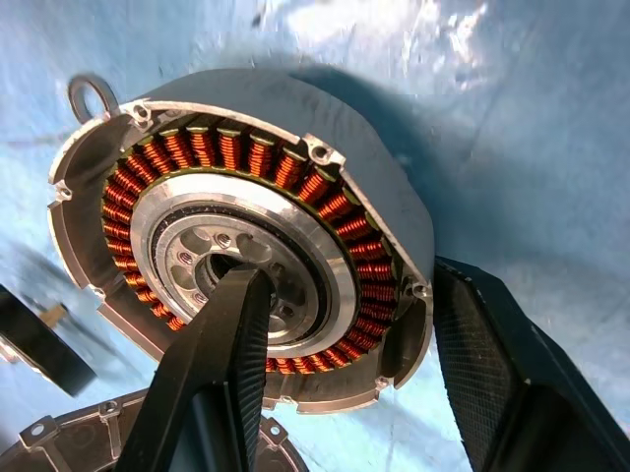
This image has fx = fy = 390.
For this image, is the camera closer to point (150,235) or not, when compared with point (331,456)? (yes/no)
Yes.
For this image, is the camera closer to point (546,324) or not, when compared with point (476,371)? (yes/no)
No.
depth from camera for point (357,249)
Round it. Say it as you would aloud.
Nine centimetres.
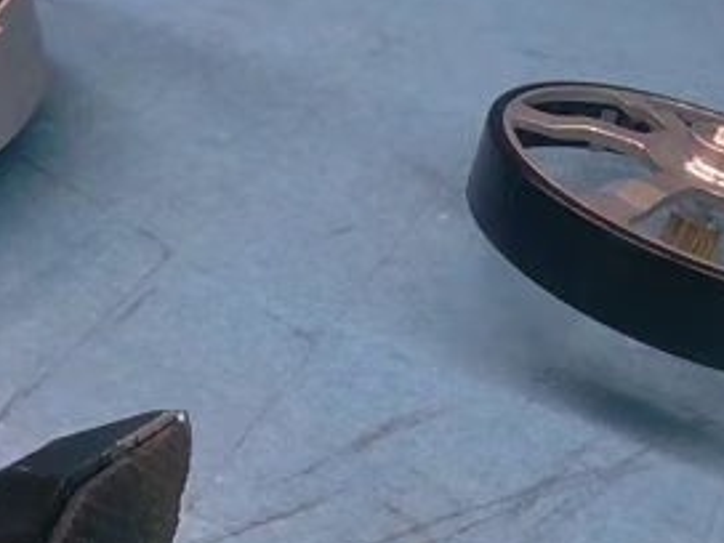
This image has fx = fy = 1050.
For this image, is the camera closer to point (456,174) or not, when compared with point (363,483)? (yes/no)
No.
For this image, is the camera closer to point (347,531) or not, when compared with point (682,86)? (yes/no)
Yes.
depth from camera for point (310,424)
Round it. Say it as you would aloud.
Eighteen centimetres.
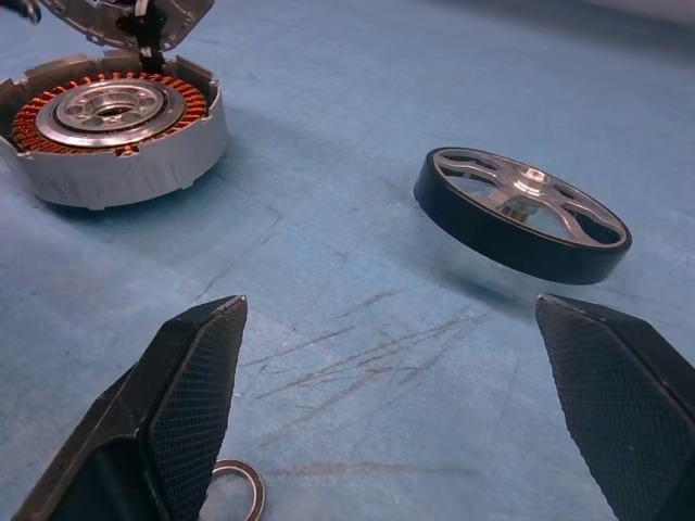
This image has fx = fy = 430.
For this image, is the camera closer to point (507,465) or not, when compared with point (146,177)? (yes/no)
Yes.
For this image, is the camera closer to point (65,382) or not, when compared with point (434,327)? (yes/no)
Yes.
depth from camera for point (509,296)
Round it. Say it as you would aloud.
Eighteen centimetres.
